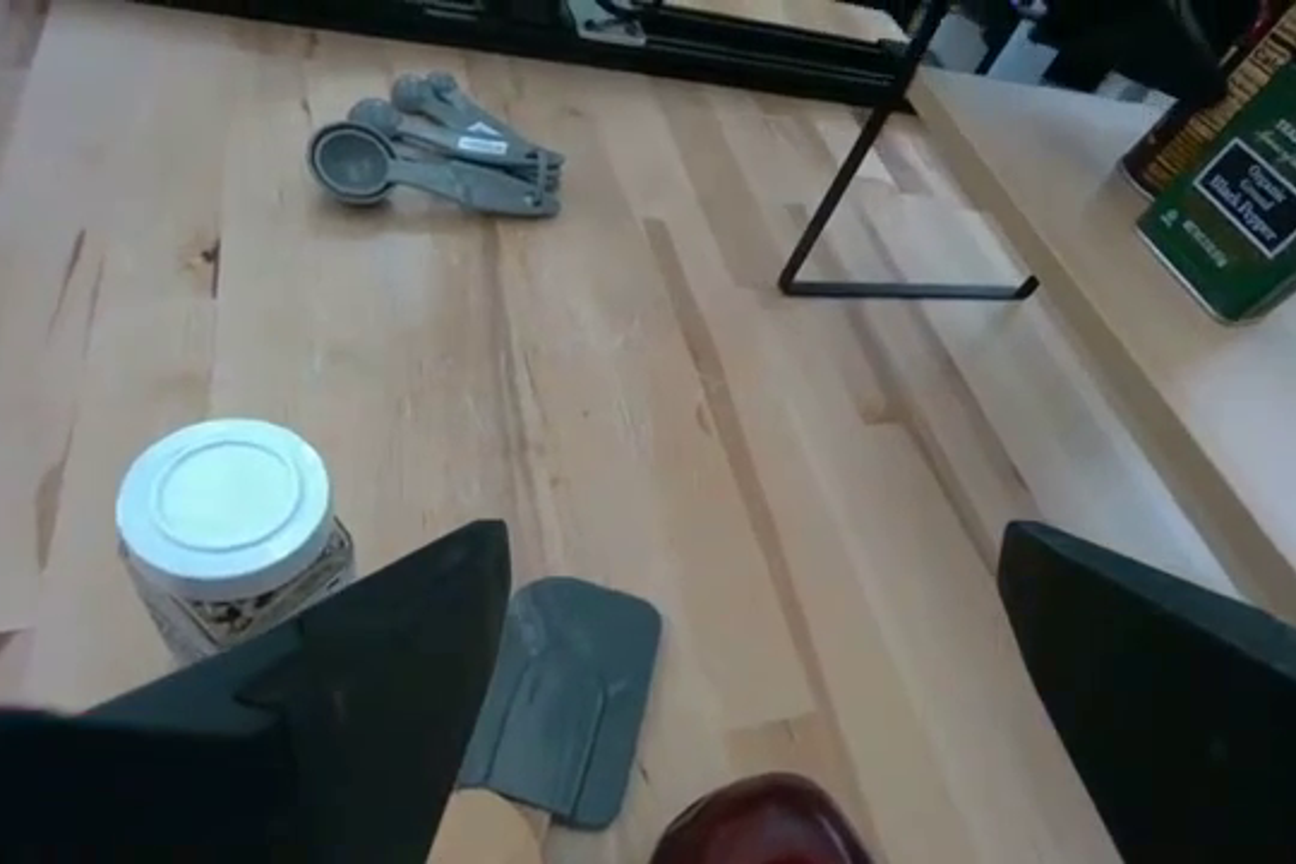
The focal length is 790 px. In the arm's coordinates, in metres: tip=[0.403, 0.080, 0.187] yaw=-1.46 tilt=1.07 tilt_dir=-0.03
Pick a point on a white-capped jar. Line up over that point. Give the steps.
White-capped jar: pixel (236, 538)
Where the gripper would land: (571, 861)
Offset right in the picture: about -0.096 m
Offset up in the picture: about 0.039 m
Picture right, in the arm's axes = (cos(yaw), sin(yaw)) = (cos(-1.46), sin(-1.46)) = (0.111, -0.994)
Picture up, in the arm's axes = (-sin(yaw), cos(yaw)) = (0.994, 0.111)
Move = offset right * picture right + offset up * picture up = -0.096 * (0.111, -0.994) + 0.039 * (0.994, 0.111) = (0.028, 0.100) m
Goal = tip + move = (0.403, 0.080) + (0.028, 0.100) = (0.431, 0.180) m
Length of the move = sqrt(0.028^2 + 0.100^2) = 0.104 m
Already lined up (within 0.02 m)? 0.104 >= 0.02, so no
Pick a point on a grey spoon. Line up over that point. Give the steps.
Grey spoon: pixel (358, 166)
Where the gripper would land: (571, 861)
Offset right in the picture: about -0.143 m
Offset up in the picture: about 0.297 m
Picture right, in the arm's axes = (cos(yaw), sin(yaw)) = (cos(-1.46), sin(-1.46)) = (0.111, -0.994)
Picture up, in the arm's axes = (-sin(yaw), cos(yaw)) = (0.994, 0.111)
Move = offset right * picture right + offset up * picture up = -0.143 * (0.111, -0.994) + 0.297 * (0.994, 0.111) = (0.279, 0.175) m
Goal = tip + move = (0.403, 0.080) + (0.279, 0.175) = (0.682, 0.255) m
Length of the move = sqrt(0.279^2 + 0.175^2) = 0.329 m
Already lined up (within 0.02 m)? 0.329 >= 0.02, so no
